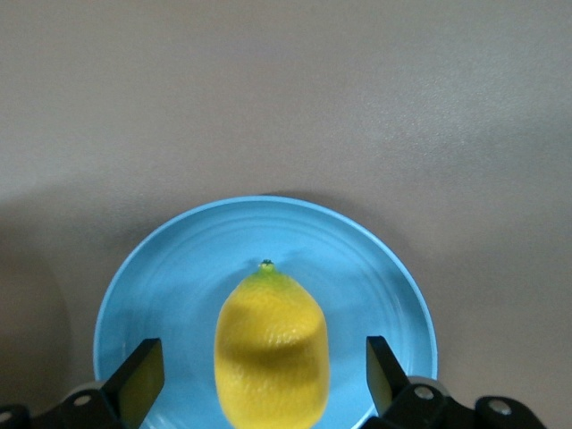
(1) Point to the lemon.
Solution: x=270, y=351
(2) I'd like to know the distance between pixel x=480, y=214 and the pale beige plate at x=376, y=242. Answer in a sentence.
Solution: I can't find the pale beige plate in this picture.
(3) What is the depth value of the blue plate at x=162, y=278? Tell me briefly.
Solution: Roughly 20.6 centimeters from the viewpoint.
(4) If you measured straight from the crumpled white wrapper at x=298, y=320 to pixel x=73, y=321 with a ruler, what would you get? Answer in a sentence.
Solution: I don't see any crumpled white wrapper in this image.
